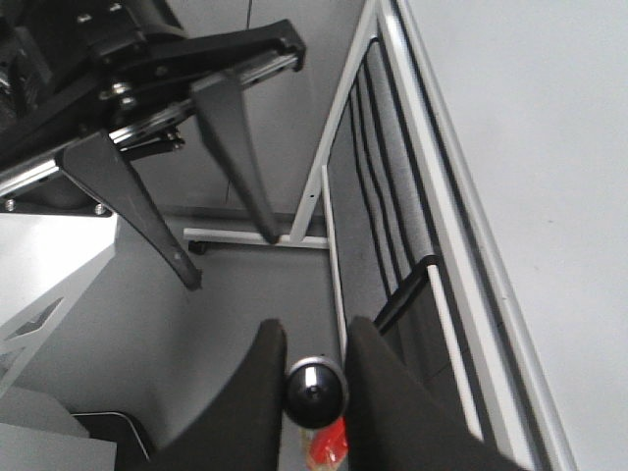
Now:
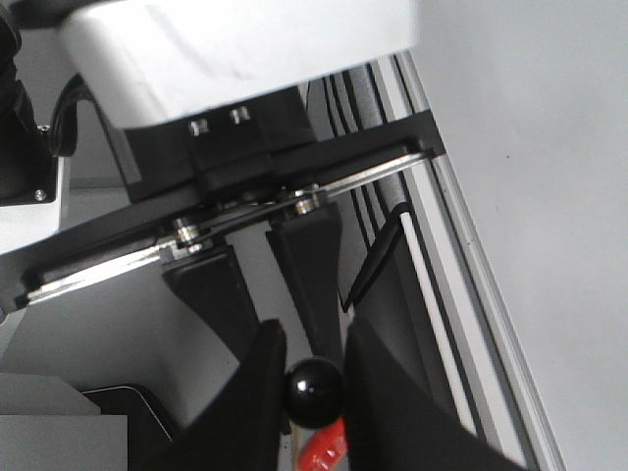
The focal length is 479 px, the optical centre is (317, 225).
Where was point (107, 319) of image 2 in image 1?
[103, 341]
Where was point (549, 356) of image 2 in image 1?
[582, 415]
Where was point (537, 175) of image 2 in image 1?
[580, 240]
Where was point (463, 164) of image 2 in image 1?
[502, 223]
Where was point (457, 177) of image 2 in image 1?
[495, 234]
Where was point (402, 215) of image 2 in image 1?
[429, 267]
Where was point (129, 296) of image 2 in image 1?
[127, 320]
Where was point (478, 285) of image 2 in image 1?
[511, 340]
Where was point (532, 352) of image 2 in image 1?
[565, 410]
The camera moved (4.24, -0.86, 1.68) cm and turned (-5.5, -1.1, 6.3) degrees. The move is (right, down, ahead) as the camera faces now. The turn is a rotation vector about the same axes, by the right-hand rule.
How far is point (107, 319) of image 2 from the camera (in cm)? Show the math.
In image 1: (103, 341)
Lens distortion: small
With the camera's turn undone = (103, 341) rotated by (5.5, 1.1, -6.3) degrees = (129, 314)
Shift in x = 129 - 107 = 22 px
Pixels from centre = 129 - 317 = -188 px
Depth = (focal length * move right - pixels from centre * move ahead) / shift = (479 * 4.24 - (-188) * 1.68) / 22 = (2030.96 - (-315.84)) / 22 = 2346.8 / 22 = 106.7 cm
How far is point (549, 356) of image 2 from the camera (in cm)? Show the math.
In image 1: (582, 415)
Lens distortion: small
With the camera's turn undone = (582, 415) rotated by (5.5, 1.1, -6.3) degrees = (602, 336)
Shift in x = 602 - 549 = 53 px
Pixels from centre = 602 - 317 = 285 px
Depth = (focal length * move right - pixels from centre * move ahead) / shift = (479 * 4.24 - 285 * 1.68) / 53 = (2030.96 - 478.8) / 53 = 1552.16 / 53 = 29.3 cm
